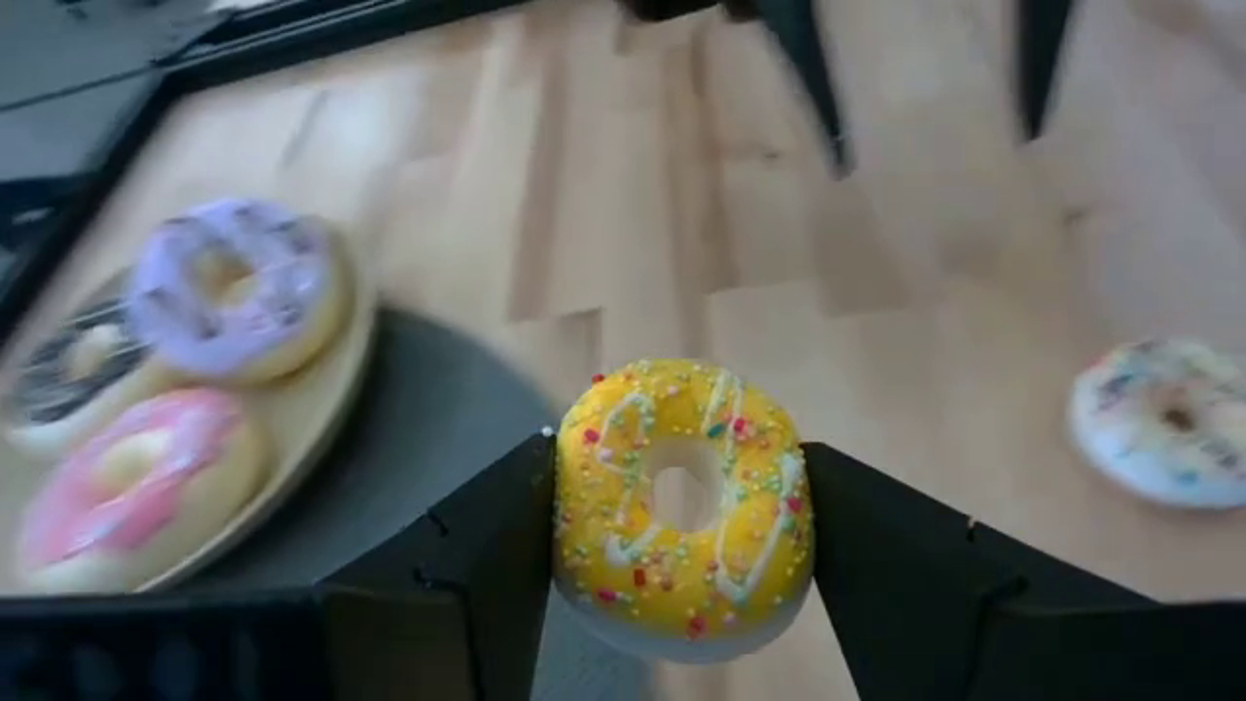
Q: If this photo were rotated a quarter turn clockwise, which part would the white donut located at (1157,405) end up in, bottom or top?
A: bottom
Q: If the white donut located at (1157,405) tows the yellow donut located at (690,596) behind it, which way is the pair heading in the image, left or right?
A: right
